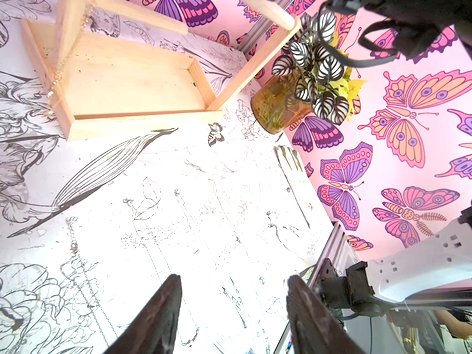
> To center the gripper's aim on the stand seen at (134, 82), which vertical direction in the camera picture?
up
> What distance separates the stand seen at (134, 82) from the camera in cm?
approx. 36.8 cm
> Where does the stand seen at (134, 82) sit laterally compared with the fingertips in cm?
left 18.8 cm
